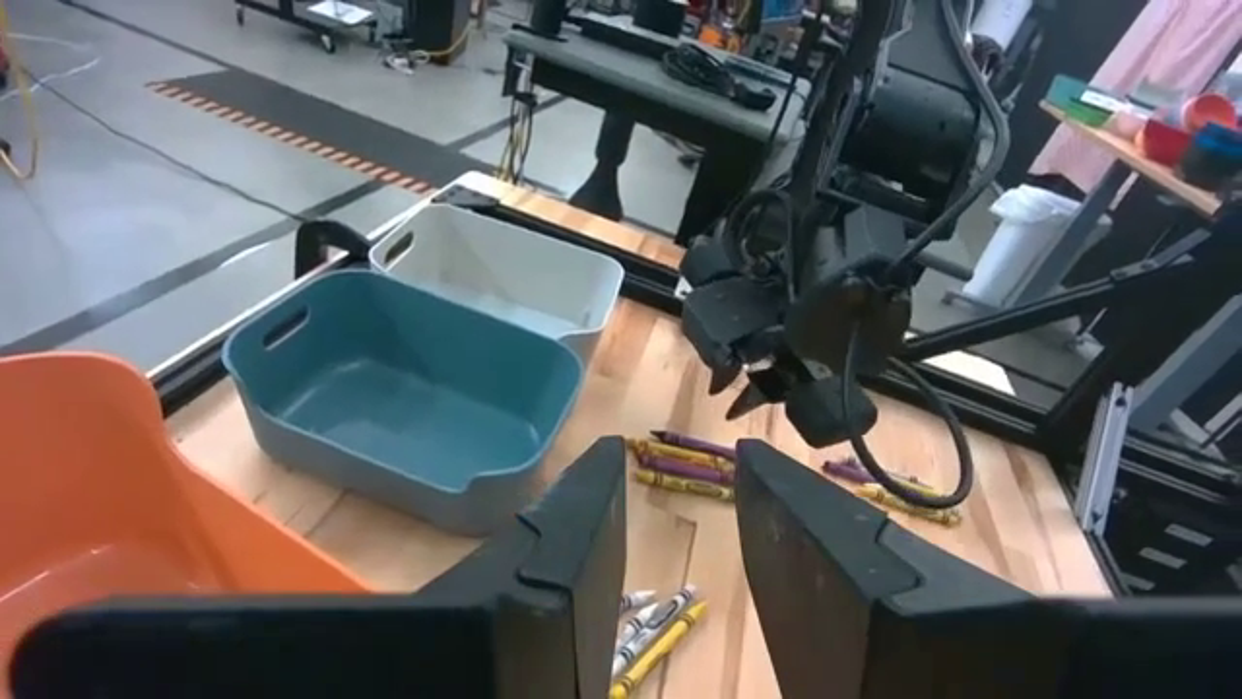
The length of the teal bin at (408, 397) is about 0.218 meters.
